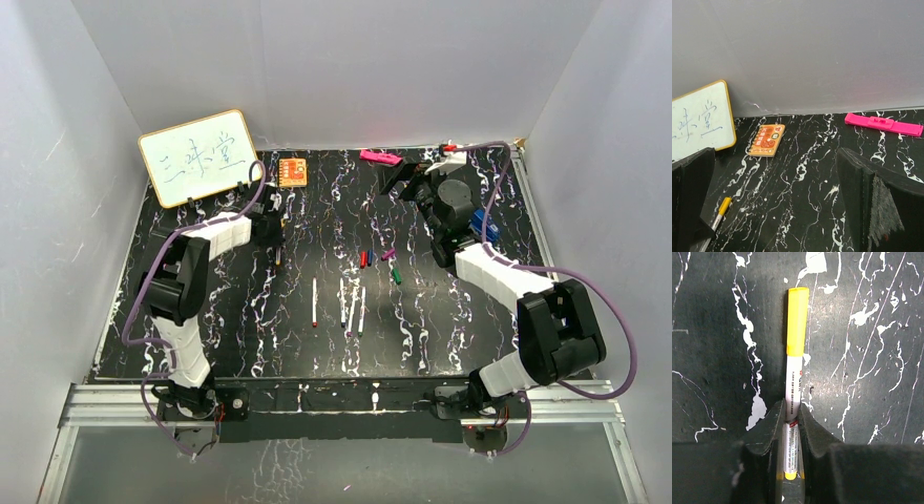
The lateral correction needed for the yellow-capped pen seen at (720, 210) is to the left.
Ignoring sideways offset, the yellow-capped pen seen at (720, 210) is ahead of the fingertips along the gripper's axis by 7.1 cm.
